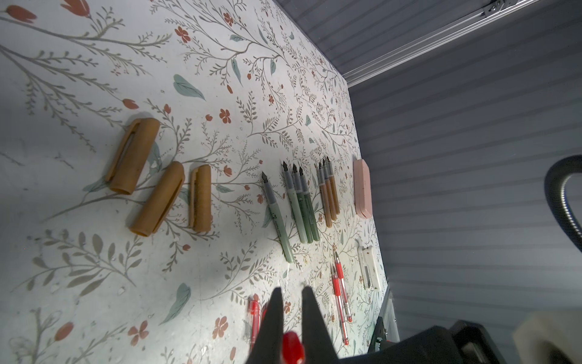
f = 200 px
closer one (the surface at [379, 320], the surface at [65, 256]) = the surface at [65, 256]
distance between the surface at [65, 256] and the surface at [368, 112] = 823 millimetres
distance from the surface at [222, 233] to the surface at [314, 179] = 228 millimetres
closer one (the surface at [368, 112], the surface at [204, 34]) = the surface at [204, 34]
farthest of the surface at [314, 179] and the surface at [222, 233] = the surface at [314, 179]
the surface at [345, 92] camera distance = 695 millimetres
